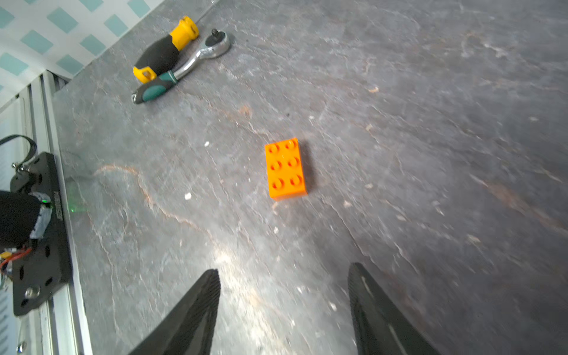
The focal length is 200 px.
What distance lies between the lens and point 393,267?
15.3 cm

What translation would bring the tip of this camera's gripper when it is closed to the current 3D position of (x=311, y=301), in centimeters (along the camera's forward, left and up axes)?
(6.5, -2.5, -4.6)

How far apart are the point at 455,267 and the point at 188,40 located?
381mm

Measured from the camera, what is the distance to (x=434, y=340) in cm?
13.5

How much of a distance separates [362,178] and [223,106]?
0.177 metres

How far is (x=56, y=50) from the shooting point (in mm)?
380

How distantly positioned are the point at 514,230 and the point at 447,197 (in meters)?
0.042

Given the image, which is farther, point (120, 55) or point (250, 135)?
point (120, 55)

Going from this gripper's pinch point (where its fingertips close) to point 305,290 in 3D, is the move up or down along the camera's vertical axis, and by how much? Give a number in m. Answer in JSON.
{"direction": "down", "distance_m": 0.041}

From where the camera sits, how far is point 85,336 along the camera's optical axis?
0.667ft

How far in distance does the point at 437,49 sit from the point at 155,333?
28.1 centimetres

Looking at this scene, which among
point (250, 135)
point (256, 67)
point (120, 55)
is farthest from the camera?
point (120, 55)

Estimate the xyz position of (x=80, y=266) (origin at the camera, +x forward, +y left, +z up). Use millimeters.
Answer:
(231, 231, -102)

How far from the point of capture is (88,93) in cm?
33.2

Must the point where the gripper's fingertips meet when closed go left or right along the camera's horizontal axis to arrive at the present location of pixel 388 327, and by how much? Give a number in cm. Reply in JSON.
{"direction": "right", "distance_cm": 3.1}

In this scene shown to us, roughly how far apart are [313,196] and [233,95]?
0.505 ft

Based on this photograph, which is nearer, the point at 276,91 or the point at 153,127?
the point at 276,91

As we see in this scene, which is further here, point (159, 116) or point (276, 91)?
point (159, 116)

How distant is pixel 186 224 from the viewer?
0.211 m

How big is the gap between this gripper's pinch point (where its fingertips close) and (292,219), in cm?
8.9

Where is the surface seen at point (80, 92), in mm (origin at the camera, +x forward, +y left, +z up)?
(339, 339, 126)

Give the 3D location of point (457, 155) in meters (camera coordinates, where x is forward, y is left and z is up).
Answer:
(0.164, -0.147, 0.013)

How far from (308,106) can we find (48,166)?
37.8 cm

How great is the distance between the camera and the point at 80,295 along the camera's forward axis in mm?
220

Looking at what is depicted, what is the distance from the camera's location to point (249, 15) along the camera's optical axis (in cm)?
28.2

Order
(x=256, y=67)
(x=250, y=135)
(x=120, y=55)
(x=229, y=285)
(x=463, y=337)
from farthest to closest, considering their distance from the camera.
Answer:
(x=120, y=55), (x=256, y=67), (x=250, y=135), (x=229, y=285), (x=463, y=337)

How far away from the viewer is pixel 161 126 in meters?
0.264
